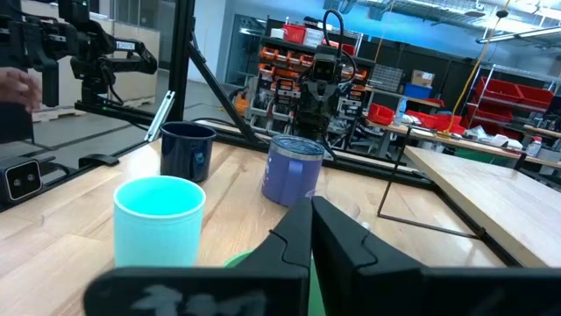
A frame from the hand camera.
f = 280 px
Query: What left-right and up-down translation of the end effector aligns it with the cyan mug at 154,220, leaving depth alone? In inches, please.
Result: left by 4.8; down by 3.2
Query: depth of the dark handled mug at 178,152
In inches, please. Digits only.
Result: 18.9
Query: Side of the dark handled mug at 178,152 with respect to the end effector: left or right?
Result: left
Query: If we only count the gripper's forward direction, how far is the handle at 293,180 from the fingertips? In inches, please. Digits only.
Result: 12.8
Query: Give the along-axis distance from the fingertip plane to the cyan mug at 154,220. In inches, please. Digits only.
Result: 4.6
